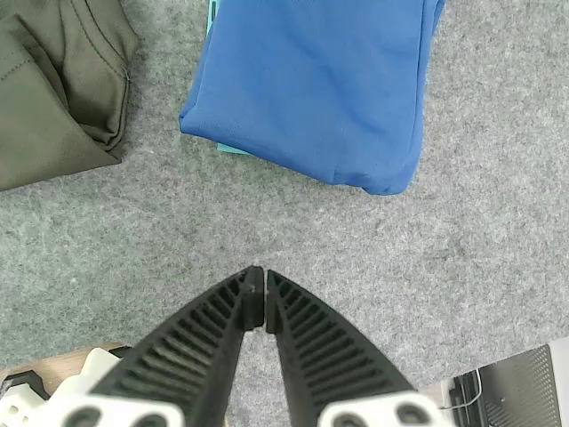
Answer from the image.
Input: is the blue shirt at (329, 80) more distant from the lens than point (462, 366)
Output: No
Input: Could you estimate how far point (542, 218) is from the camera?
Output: The depth is 14.1 inches.
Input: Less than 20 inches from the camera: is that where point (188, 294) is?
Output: Yes
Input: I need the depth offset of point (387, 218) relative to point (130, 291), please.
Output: Point (387, 218) is 2.3 inches farther back.
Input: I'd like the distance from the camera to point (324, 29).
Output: Maybe 9.4 inches.
